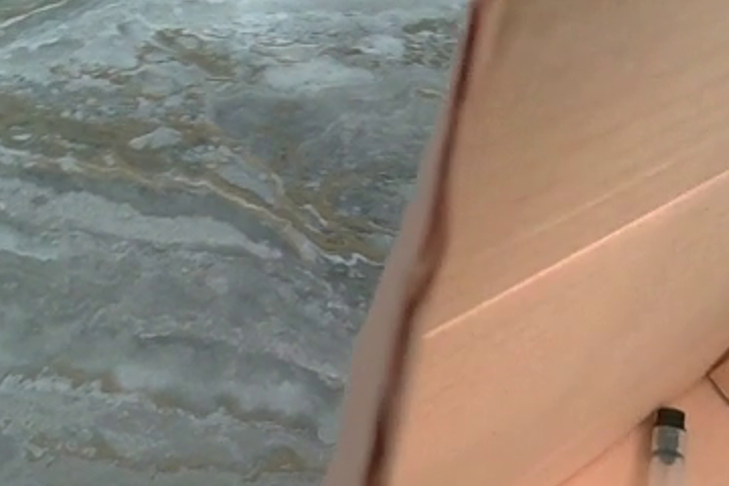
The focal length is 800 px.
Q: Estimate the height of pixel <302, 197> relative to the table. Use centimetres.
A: It's 0.0 centimeters up.
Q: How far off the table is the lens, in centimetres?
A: It's 19.9 centimeters up.
